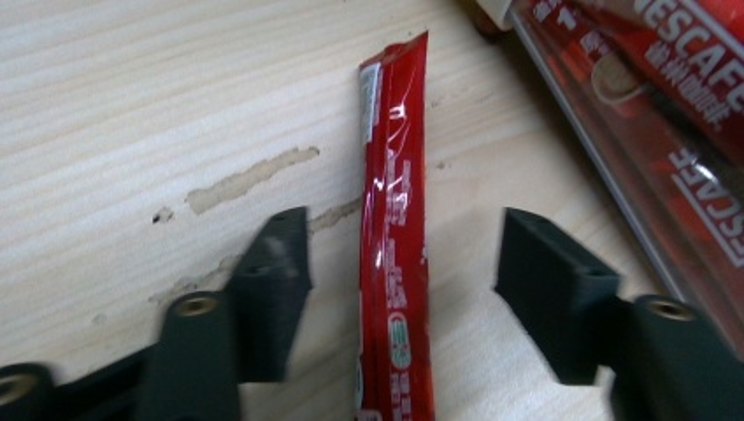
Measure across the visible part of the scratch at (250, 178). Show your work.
Real size ≈ 4.4 cm
Opposite edges: (190, 205), (317, 148)
Size in the image = √((317 - 190)² + (205 - 148)²) = 139 px
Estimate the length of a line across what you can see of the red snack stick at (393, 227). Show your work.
Real size ≈ 1.8 cm
Opposite edges: (362, 228), (423, 227)
Size in the image = √((423 - 362)² + (228 - 227)²) = 61 px
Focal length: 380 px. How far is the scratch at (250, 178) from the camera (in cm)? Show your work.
Depth = focal length × real size / size in the image = 380 × 4.4 / 139 = 12.0 cm
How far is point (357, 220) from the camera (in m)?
0.12
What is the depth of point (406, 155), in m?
0.11
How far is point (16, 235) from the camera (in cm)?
11.1
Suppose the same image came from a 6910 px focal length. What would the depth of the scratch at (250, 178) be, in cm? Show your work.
Depth = focal length × real size / size in the image = 6910 × 4.4 / 139 = 218.7 cm
